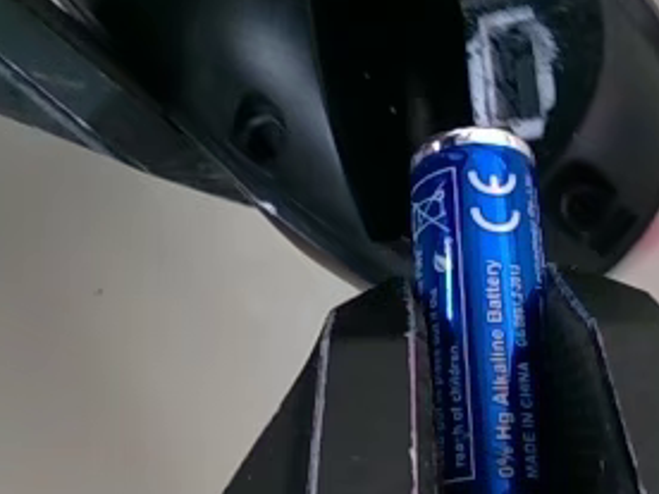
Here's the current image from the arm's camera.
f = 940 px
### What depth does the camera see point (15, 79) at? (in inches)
The camera is 4.9 inches from point (15, 79).

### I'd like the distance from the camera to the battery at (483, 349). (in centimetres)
8.8 centimetres, roughly.

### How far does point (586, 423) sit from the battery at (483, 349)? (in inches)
About 0.7 inches.

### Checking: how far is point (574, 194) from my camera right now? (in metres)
Somewhere near 0.119 metres.

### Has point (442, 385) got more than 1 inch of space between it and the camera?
Yep.

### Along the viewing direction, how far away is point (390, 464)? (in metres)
Somewhere near 0.065 metres.

